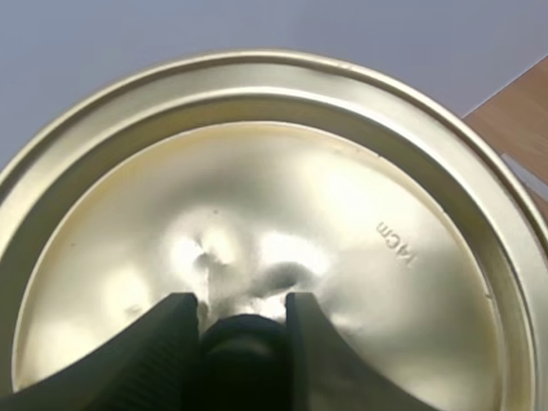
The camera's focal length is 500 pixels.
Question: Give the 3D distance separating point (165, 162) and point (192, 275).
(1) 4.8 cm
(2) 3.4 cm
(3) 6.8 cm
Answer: 2

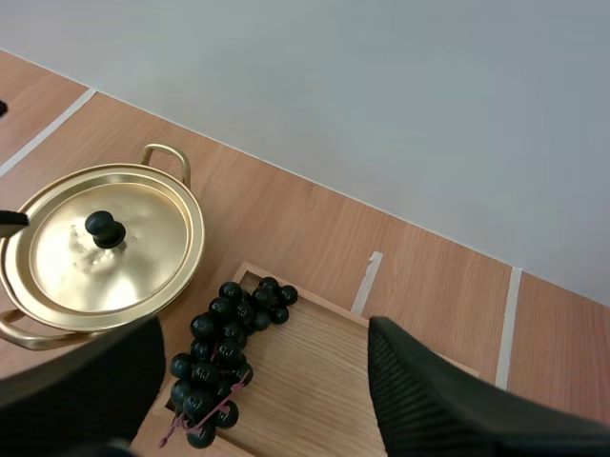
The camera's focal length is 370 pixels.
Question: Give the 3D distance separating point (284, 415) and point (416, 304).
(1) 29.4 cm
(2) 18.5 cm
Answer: 2

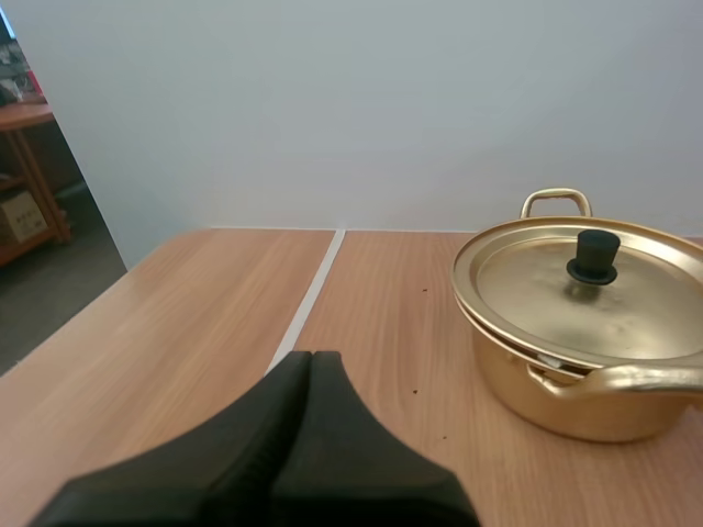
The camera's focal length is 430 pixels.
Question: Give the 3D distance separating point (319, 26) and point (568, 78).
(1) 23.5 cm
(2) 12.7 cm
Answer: 1

